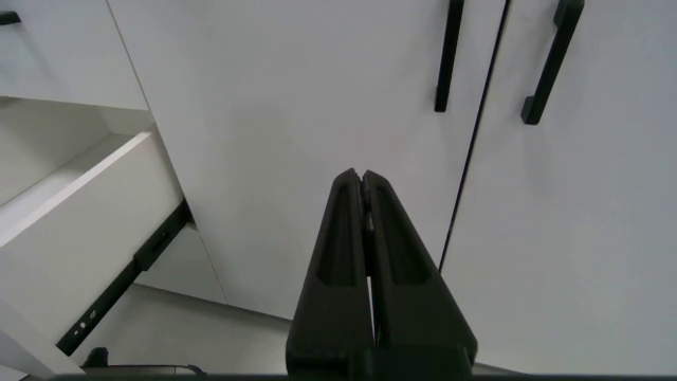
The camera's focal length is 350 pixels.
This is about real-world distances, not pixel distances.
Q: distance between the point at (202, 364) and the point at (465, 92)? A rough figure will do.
About 709 mm
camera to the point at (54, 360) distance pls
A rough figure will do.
About 377 mm
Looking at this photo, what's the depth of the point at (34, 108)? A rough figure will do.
About 601 mm
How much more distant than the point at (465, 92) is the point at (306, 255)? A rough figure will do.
About 215 mm
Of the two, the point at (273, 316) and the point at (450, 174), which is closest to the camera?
The point at (450, 174)
